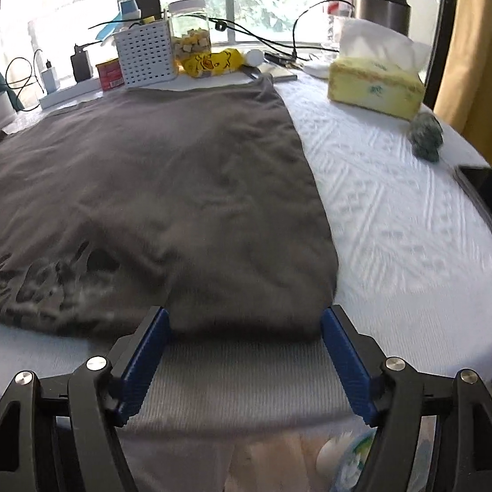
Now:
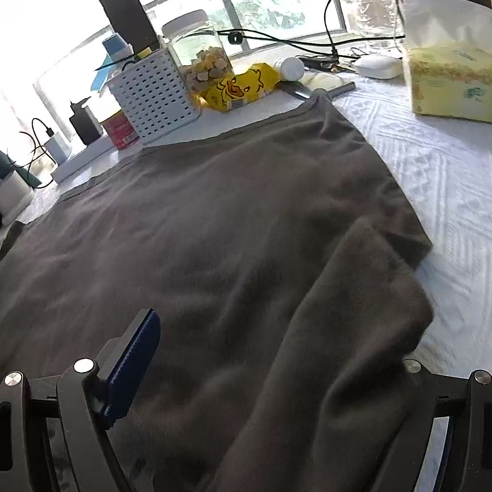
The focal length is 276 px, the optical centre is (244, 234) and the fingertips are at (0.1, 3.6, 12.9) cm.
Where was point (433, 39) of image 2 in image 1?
[357, 52]
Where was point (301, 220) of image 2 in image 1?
[225, 131]
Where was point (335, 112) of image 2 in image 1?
[271, 88]
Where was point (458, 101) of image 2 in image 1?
[362, 94]
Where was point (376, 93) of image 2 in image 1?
[310, 85]
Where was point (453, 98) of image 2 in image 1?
[359, 91]
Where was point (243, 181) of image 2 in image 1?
[194, 111]
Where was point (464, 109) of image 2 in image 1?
[367, 101]
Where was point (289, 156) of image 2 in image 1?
[230, 104]
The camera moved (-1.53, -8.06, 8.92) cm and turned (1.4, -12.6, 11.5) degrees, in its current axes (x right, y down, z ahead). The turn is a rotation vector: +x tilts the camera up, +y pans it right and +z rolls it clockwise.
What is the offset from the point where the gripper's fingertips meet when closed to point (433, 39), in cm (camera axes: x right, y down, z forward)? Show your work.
In image 1: (357, 52)
Lens distortion: too large to triangulate
Estimated depth: about 14.9 cm
Right of the camera: about 16.5 cm
Down from the camera: about -17.0 cm
From the fingertips = (right, down, depth) - fingertips = (16.5, -17.0, 14.9) - (0.1, 3.6, 12.9) = (16.4, -20.6, 2.0) cm
Would the fingertips close on that exact spot? no
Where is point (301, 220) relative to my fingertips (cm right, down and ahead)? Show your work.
In image 1: (225, 131)
Lens distortion: too large to triangulate
Estimated depth: about 15.2 cm
Right of the camera = (x - centre x) * depth / focal length = (301 - 244) * 15.2 / 276 = 3.1 cm
Down from the camera = (y - centre y) * depth / focal length = (220 - 234) * 15.2 / 276 = -0.8 cm
From the fingertips = (right, down, depth) - fingertips = (3.1, -0.8, 15.2) - (0.1, 3.6, 12.9) = (3.0, -4.4, 2.3) cm
Would the fingertips close on that exact spot? no
